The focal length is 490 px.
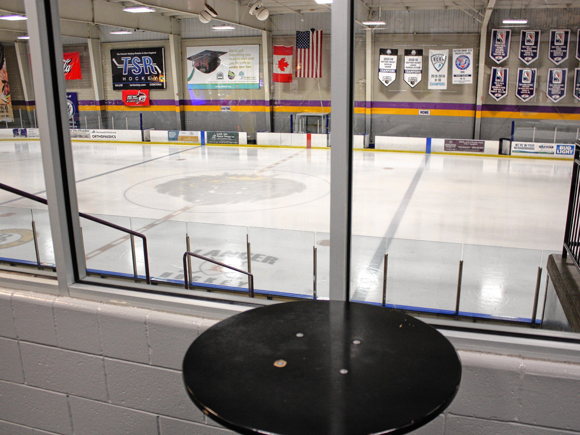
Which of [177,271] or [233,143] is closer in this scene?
[177,271]

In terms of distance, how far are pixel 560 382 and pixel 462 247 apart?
2866 millimetres

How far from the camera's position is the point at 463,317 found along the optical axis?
445 cm

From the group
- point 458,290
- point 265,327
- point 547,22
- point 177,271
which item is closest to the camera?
point 265,327

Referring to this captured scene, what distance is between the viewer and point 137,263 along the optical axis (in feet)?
20.7

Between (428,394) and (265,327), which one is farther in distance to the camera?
(265,327)

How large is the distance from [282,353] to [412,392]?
1.31 ft

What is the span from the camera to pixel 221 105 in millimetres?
22774

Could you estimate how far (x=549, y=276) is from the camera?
13.8 feet

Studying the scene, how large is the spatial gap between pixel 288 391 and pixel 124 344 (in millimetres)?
1446

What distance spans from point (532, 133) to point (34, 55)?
17963 millimetres

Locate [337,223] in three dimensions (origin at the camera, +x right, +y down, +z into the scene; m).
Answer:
(0.21, 0.03, 2.13)

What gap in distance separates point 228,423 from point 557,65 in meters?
20.1

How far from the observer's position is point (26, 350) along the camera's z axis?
2700 millimetres

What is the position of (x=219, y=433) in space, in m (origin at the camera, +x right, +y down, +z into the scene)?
(-0.34, 1.04, 2.38)

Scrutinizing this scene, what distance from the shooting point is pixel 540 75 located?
18.4m

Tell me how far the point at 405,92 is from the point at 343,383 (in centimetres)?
1960

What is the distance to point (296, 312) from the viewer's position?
70.0 inches

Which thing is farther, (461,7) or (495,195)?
(461,7)

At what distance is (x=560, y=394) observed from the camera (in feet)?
6.16

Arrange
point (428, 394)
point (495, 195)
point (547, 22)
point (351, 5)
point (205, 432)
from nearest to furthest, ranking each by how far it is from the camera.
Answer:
1. point (428, 394)
2. point (351, 5)
3. point (205, 432)
4. point (495, 195)
5. point (547, 22)

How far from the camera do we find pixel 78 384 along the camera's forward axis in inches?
103

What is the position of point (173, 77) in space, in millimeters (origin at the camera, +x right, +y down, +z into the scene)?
(-5394, -6485, 22945)
